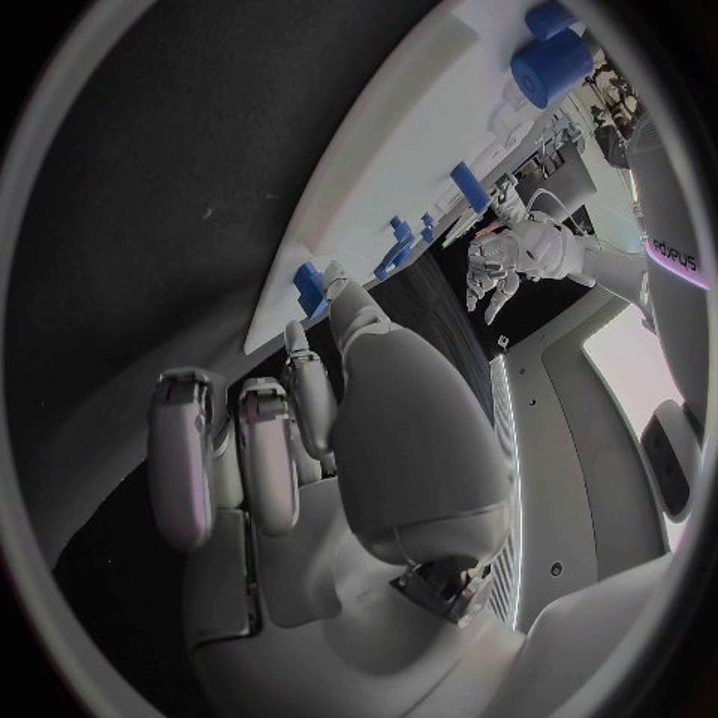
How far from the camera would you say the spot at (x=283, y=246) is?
0.101 m.

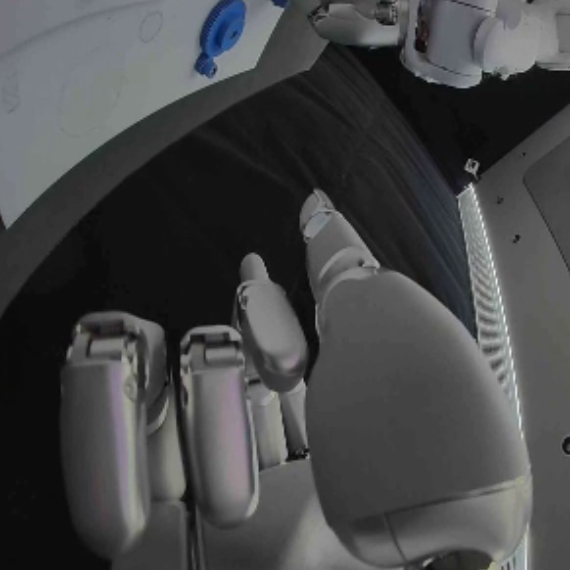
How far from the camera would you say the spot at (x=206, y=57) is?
0.248 m.

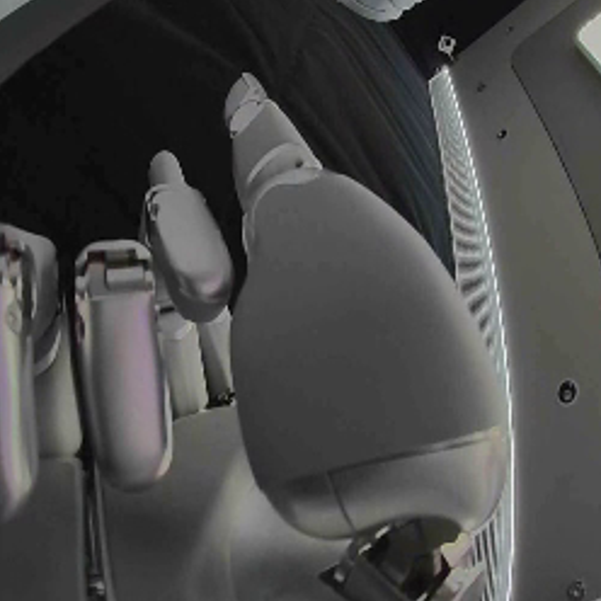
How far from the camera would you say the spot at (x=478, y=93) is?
2.108 m.

